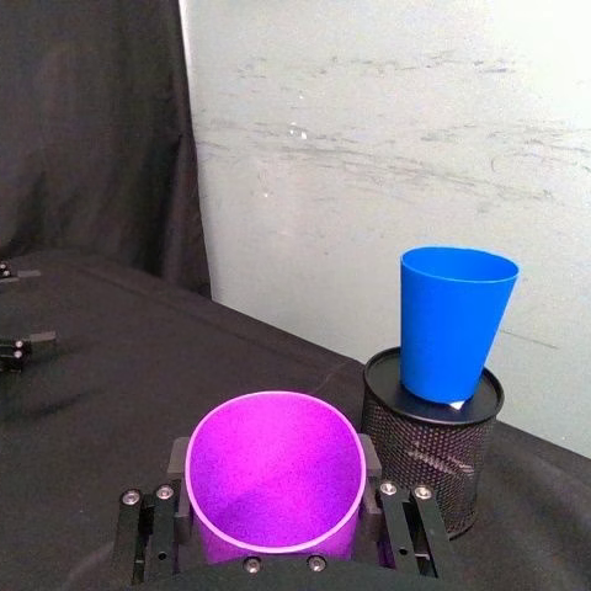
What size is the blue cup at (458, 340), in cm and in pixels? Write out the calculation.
Actual size ~ 9.3 cm
Edge pixels: (458, 400), (460, 249)
Size in pixels = sqrt((460 - 458)**2 + (400 - 249)**2) = 151 px
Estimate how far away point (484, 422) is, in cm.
27.5
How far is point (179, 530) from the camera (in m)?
0.13
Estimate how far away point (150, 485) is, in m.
0.36
